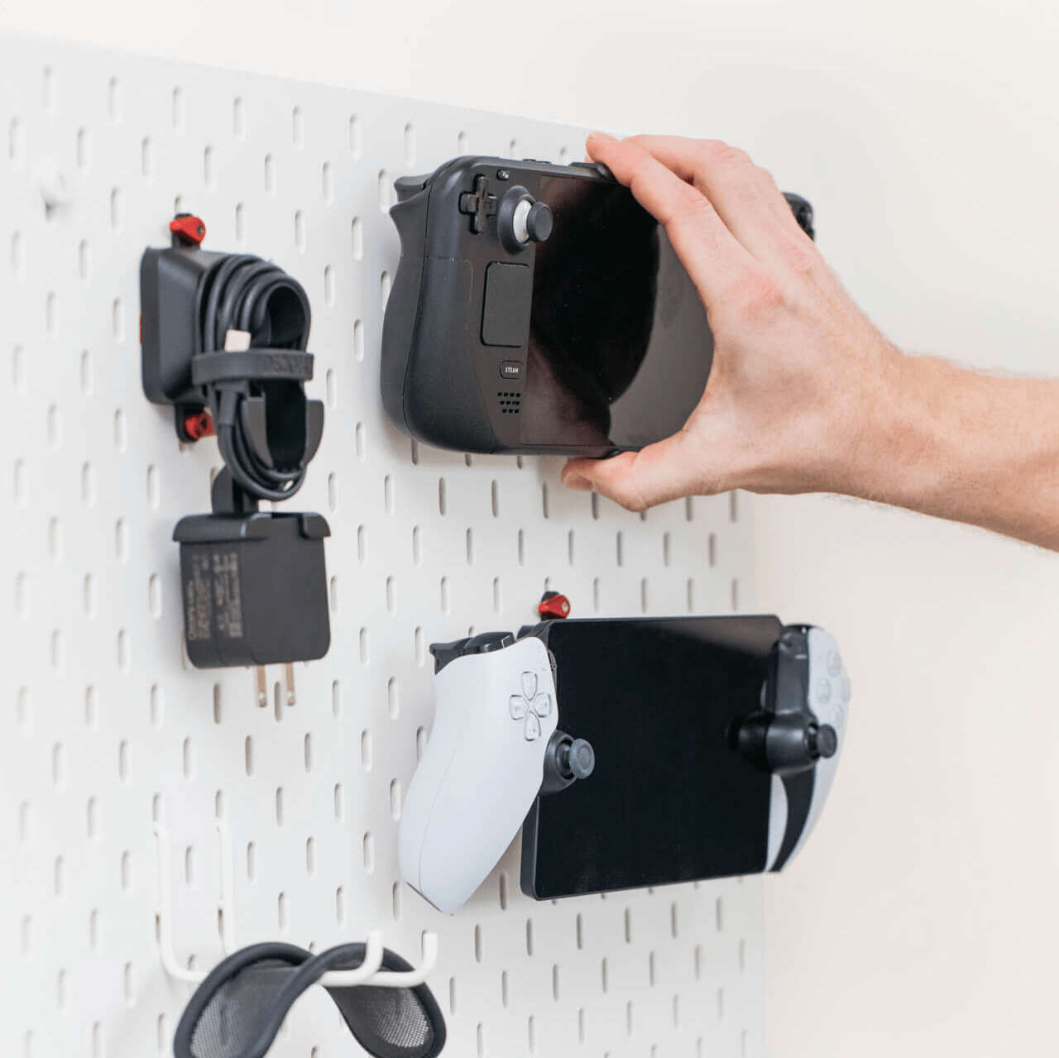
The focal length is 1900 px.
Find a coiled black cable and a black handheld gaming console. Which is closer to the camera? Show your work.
Coiled black cable: at (285, 399), depth ≈ 69.6 cm
Black handheld gaming console: at (540, 313), depth ≈ 76.9 cm
Compare the depths: 69.6 < 76.9
Closer: coiled black cable
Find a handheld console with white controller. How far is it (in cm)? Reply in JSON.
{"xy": [649, 766], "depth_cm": 79.9}
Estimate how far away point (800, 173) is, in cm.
97.7
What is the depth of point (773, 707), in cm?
83.8
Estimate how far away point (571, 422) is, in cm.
78.7
